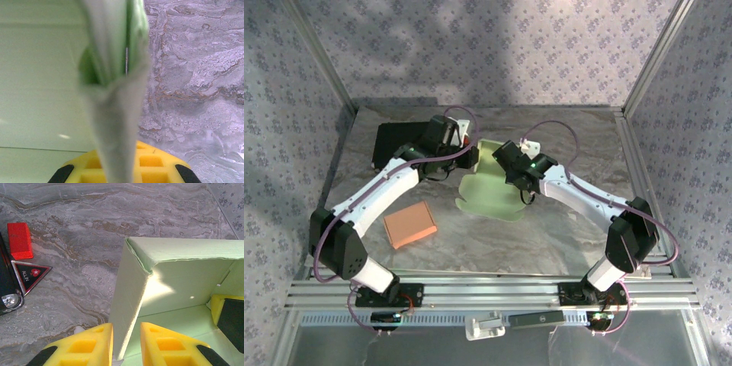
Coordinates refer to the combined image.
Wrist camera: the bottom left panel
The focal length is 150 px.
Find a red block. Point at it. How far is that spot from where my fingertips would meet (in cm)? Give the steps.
Where the fingertips would meet: pixel (126, 331), depth ≈ 9.3 cm
Red block: pixel (20, 240), depth ≈ 26.1 cm
Ahead = object depth − fingertip depth = 26.1 − 9.3 = 16.8 cm
Right of the fingertips ≈ -18.5 cm
Down from the fingertips ≈ -9.6 cm
Total distance = √(ahead² + right² + down²) = √(16.8² + (-18.5)² + (-9.6)²) = 26.8 cm
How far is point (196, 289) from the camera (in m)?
0.174
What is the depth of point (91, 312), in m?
0.295
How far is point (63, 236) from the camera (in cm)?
32.0
